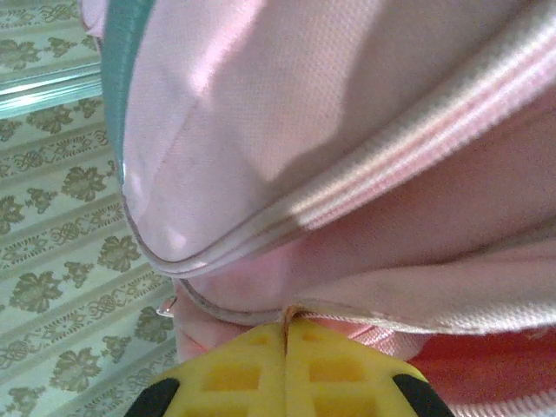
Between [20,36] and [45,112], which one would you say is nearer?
[20,36]

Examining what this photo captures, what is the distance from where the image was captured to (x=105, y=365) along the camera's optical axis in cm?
55.6

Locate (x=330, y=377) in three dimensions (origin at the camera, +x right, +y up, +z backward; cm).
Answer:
(1.0, -3.2, -6.5)

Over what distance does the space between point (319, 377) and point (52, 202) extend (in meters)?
0.655

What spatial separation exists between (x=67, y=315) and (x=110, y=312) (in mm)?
65

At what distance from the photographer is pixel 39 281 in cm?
54.7

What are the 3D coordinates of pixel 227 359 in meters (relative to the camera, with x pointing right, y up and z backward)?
(-0.011, -0.032, -0.071)

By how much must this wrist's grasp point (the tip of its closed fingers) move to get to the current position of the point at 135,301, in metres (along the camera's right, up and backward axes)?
(-0.256, -0.128, -0.502)

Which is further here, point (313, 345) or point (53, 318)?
point (53, 318)

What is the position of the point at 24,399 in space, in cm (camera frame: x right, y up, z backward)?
(-38.6, -28.8, -50.7)

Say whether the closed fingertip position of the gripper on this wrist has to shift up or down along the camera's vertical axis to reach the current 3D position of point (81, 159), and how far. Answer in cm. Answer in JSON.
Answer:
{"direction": "up", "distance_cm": 12.5}

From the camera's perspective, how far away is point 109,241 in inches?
23.66

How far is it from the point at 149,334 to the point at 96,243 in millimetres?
185

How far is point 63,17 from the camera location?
0.508 m

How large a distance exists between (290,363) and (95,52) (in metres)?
0.708

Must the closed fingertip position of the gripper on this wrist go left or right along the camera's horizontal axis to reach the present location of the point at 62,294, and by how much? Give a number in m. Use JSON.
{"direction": "left", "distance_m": 0.363}

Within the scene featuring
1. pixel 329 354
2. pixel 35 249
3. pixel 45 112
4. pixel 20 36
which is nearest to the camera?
pixel 329 354

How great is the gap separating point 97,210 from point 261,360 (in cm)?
62.7

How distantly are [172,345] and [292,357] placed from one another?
1.983 ft

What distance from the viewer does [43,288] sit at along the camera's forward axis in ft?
1.794

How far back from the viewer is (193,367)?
67 mm

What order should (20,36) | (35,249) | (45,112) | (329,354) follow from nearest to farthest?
(329,354) < (20,36) < (35,249) < (45,112)

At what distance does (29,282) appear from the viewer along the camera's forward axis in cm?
54.2

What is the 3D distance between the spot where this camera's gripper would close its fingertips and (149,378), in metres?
0.590

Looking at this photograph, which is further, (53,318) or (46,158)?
(46,158)

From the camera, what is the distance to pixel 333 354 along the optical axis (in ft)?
0.236

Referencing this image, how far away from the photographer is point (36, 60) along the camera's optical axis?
0.556 metres
